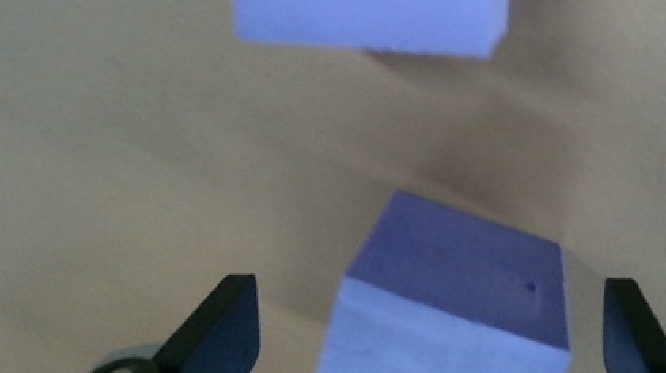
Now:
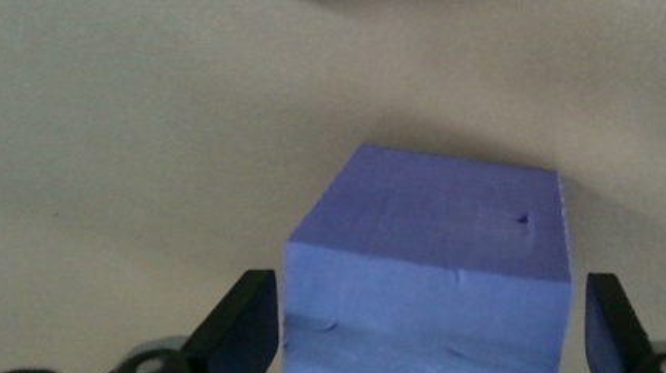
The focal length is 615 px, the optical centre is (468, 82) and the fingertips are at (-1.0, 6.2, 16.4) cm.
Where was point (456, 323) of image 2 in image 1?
[466, 366]
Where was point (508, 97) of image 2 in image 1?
[531, 174]
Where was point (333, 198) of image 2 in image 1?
[377, 240]
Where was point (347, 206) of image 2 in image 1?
[390, 250]
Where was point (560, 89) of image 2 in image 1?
[577, 174]
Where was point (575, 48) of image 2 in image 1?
[596, 143]
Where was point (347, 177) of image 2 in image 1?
[387, 221]
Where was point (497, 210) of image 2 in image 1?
[511, 275]
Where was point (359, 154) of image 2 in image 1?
[396, 199]
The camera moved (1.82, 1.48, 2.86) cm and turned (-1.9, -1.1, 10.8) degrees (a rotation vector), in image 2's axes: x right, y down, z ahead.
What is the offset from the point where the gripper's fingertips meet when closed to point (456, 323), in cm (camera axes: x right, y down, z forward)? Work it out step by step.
In image 1: (466, 366)
Lens distortion: small
Without the rotation = (466, 366) rotated by (1.9, 1.1, -10.8) degrees = (528, 336)
Parallax in x = 528 − 456 = 72 px
Pixels from centre = 528 − 468 = 60 px
Depth = (focal length × move right − pixels from centre × move ahead) / parallax = (615 × 1.82 − 60 × 2.86) / 72 = (1119.3 − 171.6) / 72 = 947.7 / 72 = 13.2 cm
Right of the camera = (x − centre x) × depth / focal length = (456 − 468) × 13.2 / 615 = -0.3 cm
Down from the camera = (y − centre y) × depth / focal length = (323 − 82) × 13.2 / 615 = 5.2 cm
From the fingertips = (right, down, depth) − fingertips = (-0.3, 5.2, 13.2) − (-1.0, 6.2, 16.4) = (0.7, -1.0, -3.2) cm
Between the fingers? maybe
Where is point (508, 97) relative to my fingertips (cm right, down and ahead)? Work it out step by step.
In image 1: (531, 174)
Lens distortion: small
Without the rotation = (531, 174) rotated by (1.9, 1.1, -10.8) degrees = (557, 139)
Parallax in x = 557 − 508 = 49 px
Pixels from centre = 557 − 468 = 89 px
Depth = (focal length × move right − pixels from centre × move ahead) / parallax = (615 × 1.82 − 89 × 2.86) / 49 = (1119.3 − 254.54) / 49 = 864.76 / 49 = 17.6 cm
Right of the camera = (x − centre x) × depth / focal length = (508 − 468) × 17.6 / 615 = 1.1 cm
Down from the camera = (y − centre y) × depth / focal length = (97 − 82) × 17.6 / 615 = 0.4 cm
From the fingertips = (right, down, depth) − fingertips = (1.1, 0.4, 17.6) − (-1.0, 6.2, 16.4) = (2.1, -5.8, 1.2) cm
Between the fingers? no
